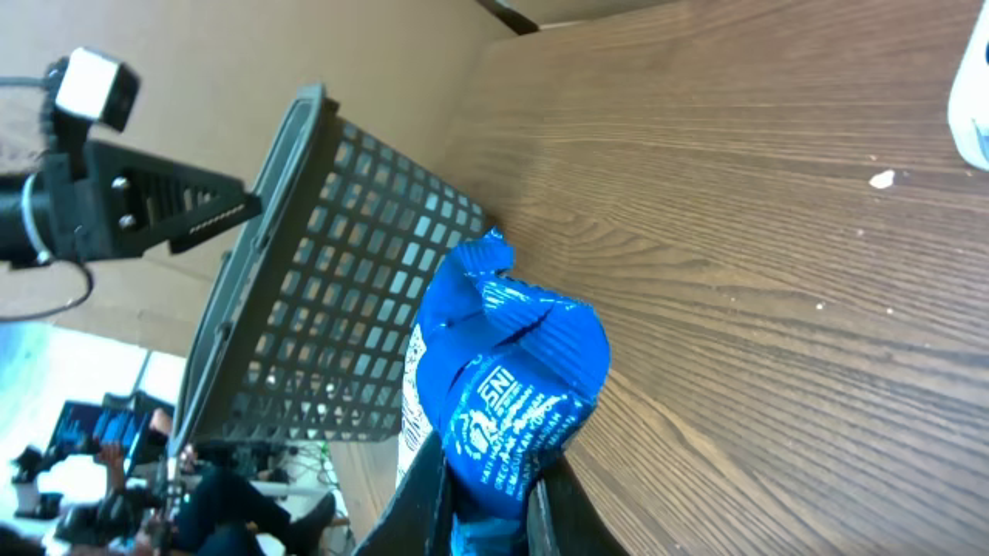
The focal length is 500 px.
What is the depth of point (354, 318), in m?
0.578
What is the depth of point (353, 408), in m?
0.620
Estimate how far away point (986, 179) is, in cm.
27.7
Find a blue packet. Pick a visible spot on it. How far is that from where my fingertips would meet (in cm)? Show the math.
Where the fingertips would meet: at (489, 459), depth ≈ 9.5 cm
Blue packet: at (513, 355), depth ≈ 7.7 cm
Ahead = object depth − fingertip depth = 7.7 − 9.5 = -1.8 cm
Right of the fingertips ≈ 0.4 cm
Down from the fingertips ≈ -2.2 cm
Total distance = √(ahead² + right² + down²) = √((-1.8)² + 0.4² + (-2.2)²) = 2.9 cm
